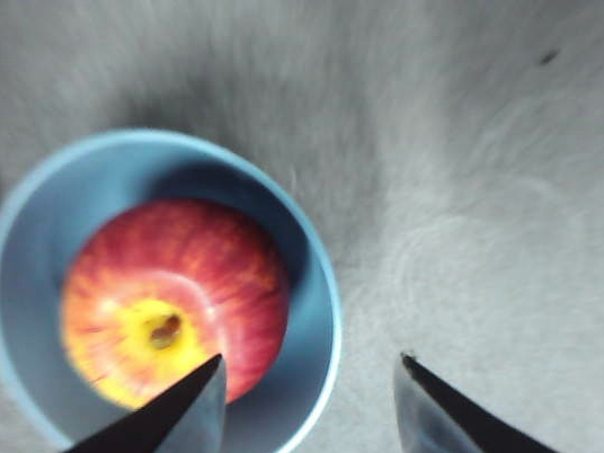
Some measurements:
Where's the apple at (176,299) relative to the claw, left or right? Answer: left
Along the approach vector, what's the offset from the TCP to the apple at (176,299) (cm)? Digits only. Answer: 3.1
